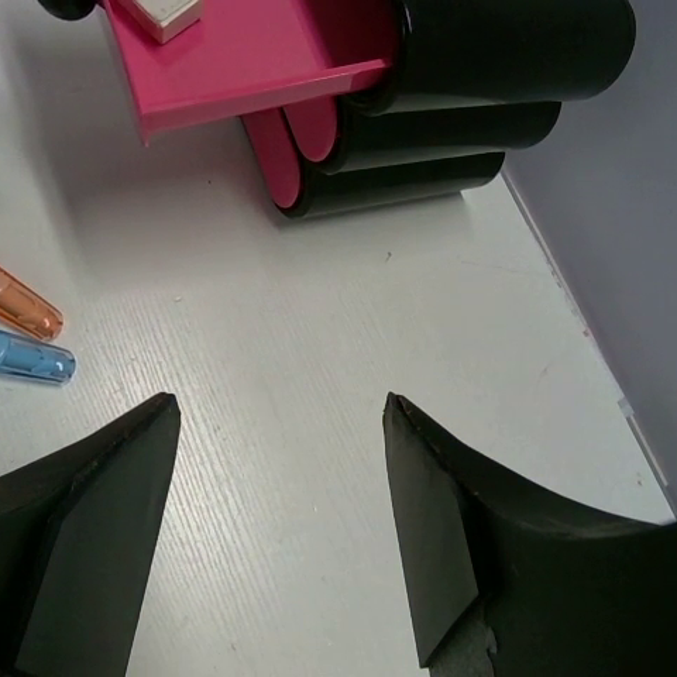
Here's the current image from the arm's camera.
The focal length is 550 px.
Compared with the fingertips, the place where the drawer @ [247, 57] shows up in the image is higher.
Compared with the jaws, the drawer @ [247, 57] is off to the left.
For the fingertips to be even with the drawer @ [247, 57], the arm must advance 0.22 meters.
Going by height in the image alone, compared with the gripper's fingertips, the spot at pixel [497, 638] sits lower.
